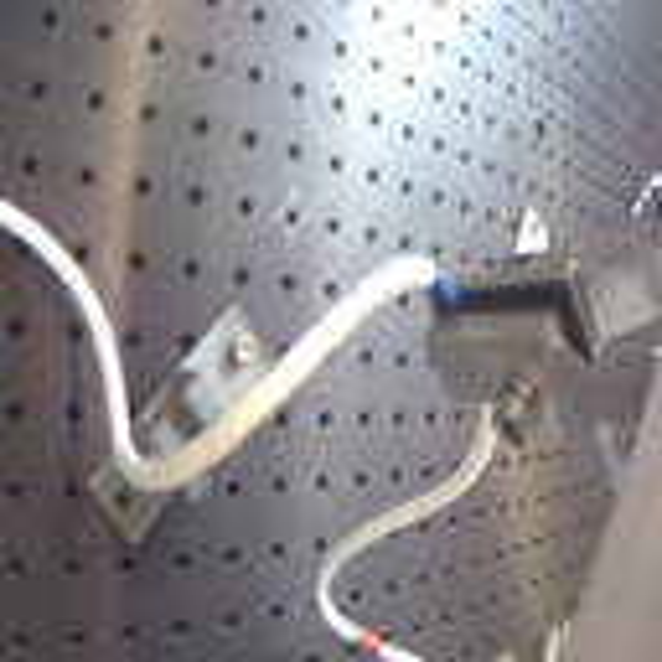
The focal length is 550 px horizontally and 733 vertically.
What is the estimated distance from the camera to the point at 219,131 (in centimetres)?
23.9

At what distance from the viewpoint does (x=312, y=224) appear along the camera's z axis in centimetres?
26.7

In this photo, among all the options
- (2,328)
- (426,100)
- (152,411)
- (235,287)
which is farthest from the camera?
(426,100)

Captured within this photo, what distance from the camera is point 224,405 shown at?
9.38 inches

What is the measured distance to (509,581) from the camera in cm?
36.3

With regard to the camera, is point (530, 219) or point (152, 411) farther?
point (530, 219)

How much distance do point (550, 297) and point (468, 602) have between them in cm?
26.7

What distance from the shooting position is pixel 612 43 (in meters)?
0.47

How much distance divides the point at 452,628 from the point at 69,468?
247mm

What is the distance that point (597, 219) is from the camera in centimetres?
43.7

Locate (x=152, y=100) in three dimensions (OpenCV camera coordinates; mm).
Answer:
(-80, -77, 220)

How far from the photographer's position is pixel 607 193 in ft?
1.47

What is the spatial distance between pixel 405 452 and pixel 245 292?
118 millimetres

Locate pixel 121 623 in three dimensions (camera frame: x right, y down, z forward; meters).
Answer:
(-0.094, 0.095, 0.212)

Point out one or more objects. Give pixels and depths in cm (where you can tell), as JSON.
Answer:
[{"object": "cable", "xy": [312, 349]}, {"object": "metal clip", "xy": [183, 416], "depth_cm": 22.6}, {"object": "perforated desk", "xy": [312, 106], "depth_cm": 26.7}]

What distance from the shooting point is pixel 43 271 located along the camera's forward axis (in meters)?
0.20

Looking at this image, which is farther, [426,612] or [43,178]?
[426,612]

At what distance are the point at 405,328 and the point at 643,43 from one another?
1.471ft
